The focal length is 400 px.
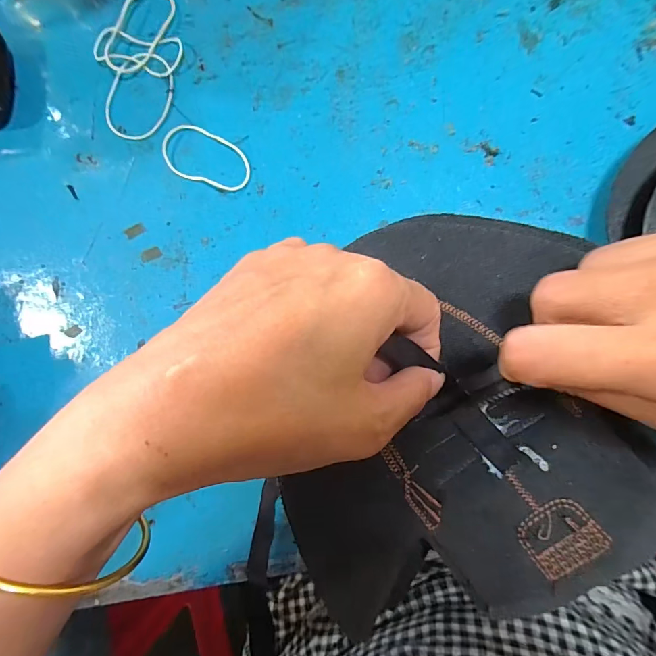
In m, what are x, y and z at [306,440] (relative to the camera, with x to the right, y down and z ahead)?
(-0.006, 0.032, 0.112)

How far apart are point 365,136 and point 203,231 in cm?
12.5

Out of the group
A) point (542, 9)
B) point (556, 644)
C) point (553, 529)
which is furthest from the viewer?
point (542, 9)

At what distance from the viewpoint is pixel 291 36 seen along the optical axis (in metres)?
0.289

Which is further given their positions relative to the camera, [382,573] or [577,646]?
[577,646]

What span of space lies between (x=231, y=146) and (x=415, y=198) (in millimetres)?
128

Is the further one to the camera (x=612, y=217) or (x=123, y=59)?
(x=123, y=59)

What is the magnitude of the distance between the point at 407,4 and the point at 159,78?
0.571 feet

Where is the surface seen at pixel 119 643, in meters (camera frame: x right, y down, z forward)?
(-0.310, 0.470, 0.557)

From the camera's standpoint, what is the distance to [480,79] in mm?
270

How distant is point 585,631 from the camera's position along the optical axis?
0.244m

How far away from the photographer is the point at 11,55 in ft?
1.010

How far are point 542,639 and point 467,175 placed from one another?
0.954ft

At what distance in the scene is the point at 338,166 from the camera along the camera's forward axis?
10.79 inches

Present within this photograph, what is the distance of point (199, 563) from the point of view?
0.254 m

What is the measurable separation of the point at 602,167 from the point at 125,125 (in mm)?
315

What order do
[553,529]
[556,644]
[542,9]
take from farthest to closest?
[542,9], [556,644], [553,529]

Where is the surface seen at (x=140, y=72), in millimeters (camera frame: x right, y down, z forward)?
(-133, -179, 297)

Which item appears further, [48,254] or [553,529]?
[48,254]

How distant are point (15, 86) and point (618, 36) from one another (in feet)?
1.345

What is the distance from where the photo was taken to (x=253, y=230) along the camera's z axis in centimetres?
27.7

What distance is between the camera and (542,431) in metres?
0.172

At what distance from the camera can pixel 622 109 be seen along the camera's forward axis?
25.7 cm
